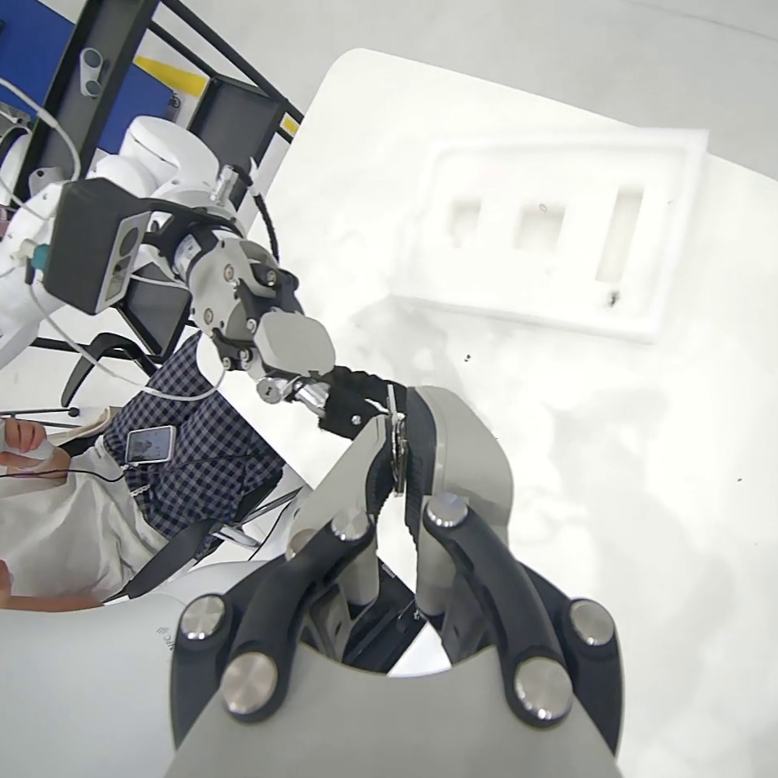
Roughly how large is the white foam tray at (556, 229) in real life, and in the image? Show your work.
Real size: about 31.2 cm
Edge pixels: (419, 192), (684, 238)
Size in pixels = sqrt((684 - 419)^2 + (238 - 192)^2) = 269 px
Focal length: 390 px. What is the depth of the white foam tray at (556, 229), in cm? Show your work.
Depth = focal length * real size / size in pixels = 390 * 31.2 / 269 = 45.2 cm
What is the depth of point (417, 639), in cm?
78.4
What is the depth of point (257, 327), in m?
0.26
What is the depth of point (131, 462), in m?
0.81
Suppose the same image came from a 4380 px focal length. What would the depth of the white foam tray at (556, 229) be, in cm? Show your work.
Depth = focal length * real size / size in pixels = 4380 * 31.2 / 269 = 508.0 cm
